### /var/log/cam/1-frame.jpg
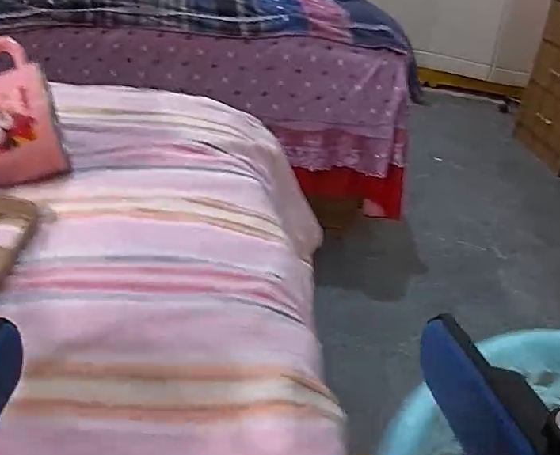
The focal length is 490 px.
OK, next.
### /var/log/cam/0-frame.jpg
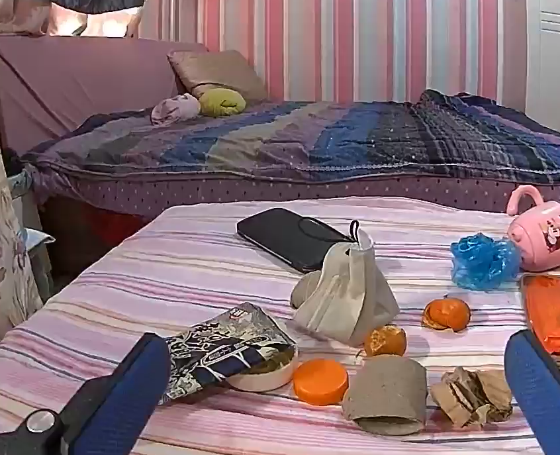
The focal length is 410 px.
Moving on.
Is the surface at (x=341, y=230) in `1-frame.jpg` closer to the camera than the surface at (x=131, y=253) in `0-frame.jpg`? Nope
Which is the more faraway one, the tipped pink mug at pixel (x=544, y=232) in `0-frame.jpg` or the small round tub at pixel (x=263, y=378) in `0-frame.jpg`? The tipped pink mug
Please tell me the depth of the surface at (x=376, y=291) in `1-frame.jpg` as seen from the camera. 3.4 feet
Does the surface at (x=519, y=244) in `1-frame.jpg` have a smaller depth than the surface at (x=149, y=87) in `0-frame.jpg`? Yep
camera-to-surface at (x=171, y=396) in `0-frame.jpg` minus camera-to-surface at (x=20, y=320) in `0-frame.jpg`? -0.9 feet
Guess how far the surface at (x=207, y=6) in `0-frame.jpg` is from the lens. 9.6 feet
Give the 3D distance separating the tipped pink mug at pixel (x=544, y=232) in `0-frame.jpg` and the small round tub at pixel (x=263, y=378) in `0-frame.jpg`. 1.1 feet
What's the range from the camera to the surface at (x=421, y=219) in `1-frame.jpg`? 4.3 feet
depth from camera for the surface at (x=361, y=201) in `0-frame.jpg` 2.0 feet
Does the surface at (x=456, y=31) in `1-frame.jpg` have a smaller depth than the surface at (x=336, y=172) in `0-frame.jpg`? Nope
